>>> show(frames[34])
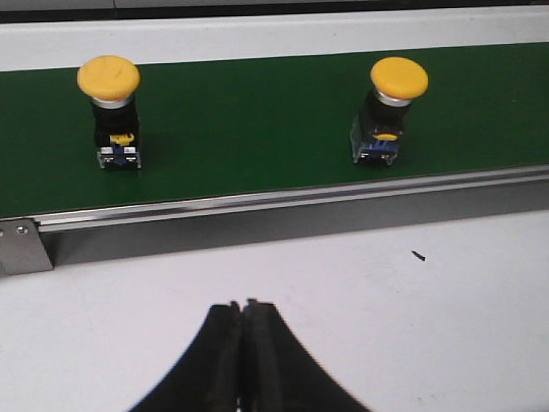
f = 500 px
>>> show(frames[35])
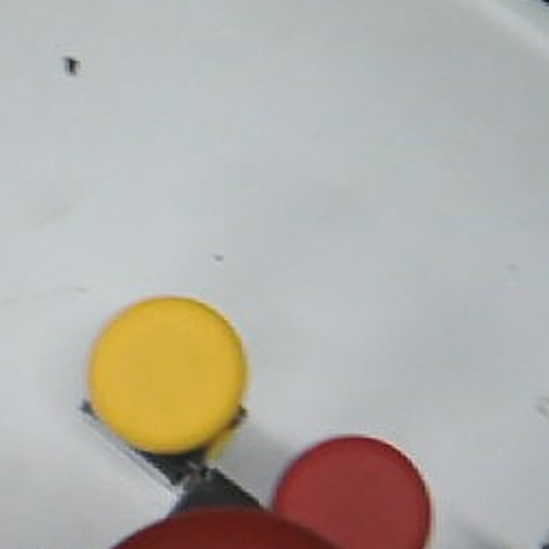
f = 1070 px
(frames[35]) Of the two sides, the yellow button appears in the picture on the left.
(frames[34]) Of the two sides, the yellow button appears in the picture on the left.
